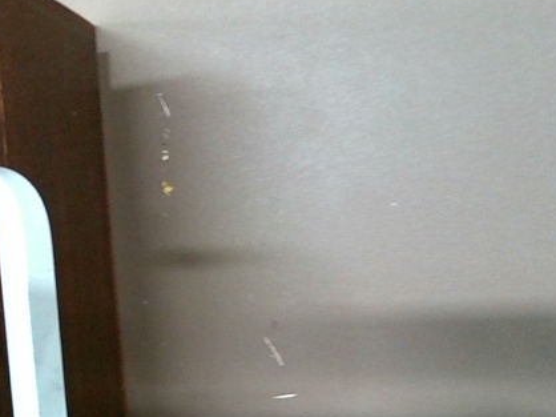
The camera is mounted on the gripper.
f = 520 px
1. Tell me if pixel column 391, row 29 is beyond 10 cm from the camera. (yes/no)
yes
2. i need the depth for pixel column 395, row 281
around 25.3 cm
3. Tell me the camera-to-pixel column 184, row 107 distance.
around 27.3 cm
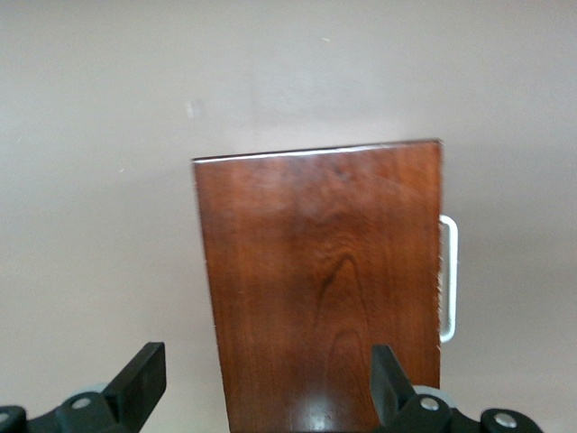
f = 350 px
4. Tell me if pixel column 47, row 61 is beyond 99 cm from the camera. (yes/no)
no
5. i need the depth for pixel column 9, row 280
around 64.3 cm
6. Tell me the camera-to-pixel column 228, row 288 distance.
around 39.2 cm
